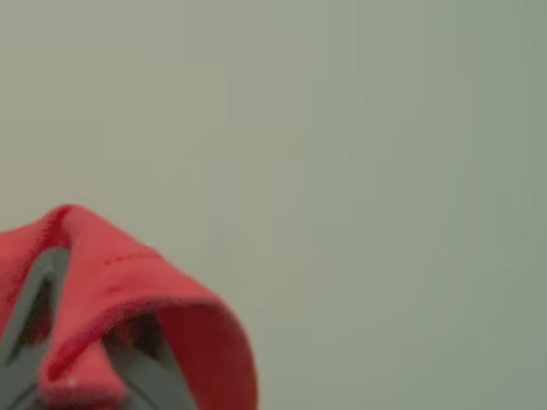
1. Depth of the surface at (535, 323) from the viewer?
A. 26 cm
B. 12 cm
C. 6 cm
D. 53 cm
D
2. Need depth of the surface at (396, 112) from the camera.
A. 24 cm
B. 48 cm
B
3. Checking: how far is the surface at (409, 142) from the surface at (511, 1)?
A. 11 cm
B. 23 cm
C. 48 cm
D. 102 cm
A
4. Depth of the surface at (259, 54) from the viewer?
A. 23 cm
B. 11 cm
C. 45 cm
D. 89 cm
C
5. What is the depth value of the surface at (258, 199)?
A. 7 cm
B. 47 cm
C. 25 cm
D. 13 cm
B
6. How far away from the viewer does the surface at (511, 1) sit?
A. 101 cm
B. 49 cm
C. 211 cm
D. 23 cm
B
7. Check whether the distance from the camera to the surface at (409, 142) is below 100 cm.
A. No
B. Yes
B
